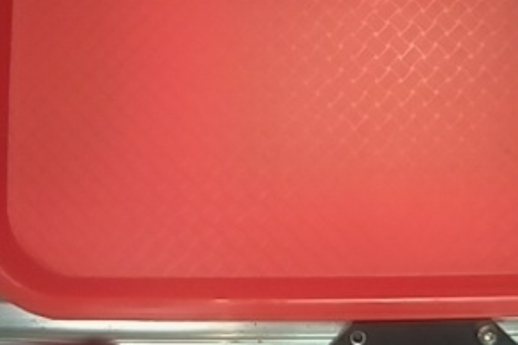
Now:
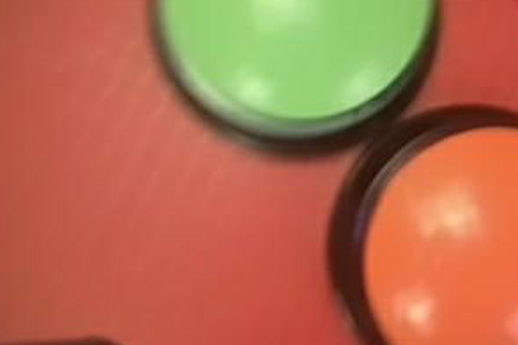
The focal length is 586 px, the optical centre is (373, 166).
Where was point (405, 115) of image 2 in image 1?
out of view
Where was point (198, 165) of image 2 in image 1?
out of view
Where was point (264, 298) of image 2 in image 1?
out of view
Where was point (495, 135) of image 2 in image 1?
out of view
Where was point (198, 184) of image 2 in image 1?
out of view
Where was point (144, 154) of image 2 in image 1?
[500, 56]
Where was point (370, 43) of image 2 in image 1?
out of view
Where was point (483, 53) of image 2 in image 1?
out of view
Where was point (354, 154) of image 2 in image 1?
out of view
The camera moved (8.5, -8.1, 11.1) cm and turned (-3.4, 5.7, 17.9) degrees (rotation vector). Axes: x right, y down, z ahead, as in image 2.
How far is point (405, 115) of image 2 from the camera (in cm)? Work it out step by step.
In image 1: out of view, so can't triangulate
Depth: about 19.0 cm
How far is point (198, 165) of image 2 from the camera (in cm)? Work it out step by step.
In image 1: out of view, so can't triangulate
Depth: about 18.3 cm
